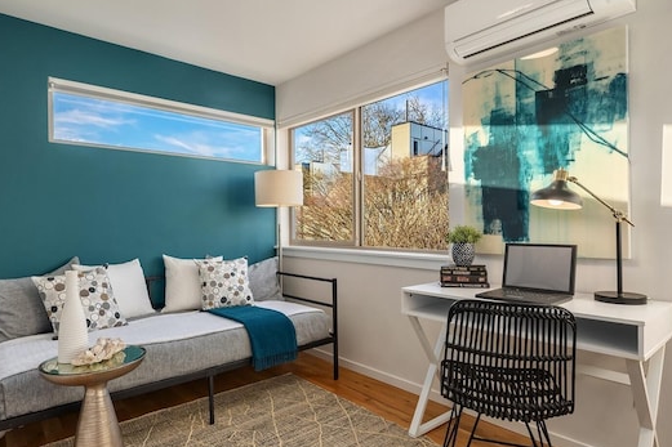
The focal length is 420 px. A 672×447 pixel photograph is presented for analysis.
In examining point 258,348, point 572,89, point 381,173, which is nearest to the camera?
point 572,89

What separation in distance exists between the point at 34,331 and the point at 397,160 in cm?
263

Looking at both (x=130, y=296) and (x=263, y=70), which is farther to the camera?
(x=263, y=70)

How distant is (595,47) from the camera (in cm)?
208

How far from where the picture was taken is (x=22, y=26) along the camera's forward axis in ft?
8.91

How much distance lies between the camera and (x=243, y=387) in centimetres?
290

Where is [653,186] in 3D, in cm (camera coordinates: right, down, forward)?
(138, -16, 192)

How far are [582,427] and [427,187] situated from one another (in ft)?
5.35

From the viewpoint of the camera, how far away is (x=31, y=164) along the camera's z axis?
273 centimetres

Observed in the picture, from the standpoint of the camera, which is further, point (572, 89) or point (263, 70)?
point (263, 70)

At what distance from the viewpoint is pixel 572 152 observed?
2133 millimetres

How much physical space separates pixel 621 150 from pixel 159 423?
9.11 feet

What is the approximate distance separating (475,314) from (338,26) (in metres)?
2.16

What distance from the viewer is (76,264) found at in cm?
280

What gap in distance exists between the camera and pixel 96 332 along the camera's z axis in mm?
2447

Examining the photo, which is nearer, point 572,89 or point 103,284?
point 572,89

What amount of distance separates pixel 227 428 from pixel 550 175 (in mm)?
2198

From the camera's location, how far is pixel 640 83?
77.4 inches

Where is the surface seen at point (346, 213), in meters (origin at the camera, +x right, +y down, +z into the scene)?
(0.08, -0.08, 3.56)

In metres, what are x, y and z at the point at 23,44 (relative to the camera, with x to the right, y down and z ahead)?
(-2.04, -1.17, 2.72)

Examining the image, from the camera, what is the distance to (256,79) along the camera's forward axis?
390 cm

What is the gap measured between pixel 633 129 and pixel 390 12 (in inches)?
61.2

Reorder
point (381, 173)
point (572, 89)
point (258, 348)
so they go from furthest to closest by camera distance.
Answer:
point (381, 173)
point (258, 348)
point (572, 89)
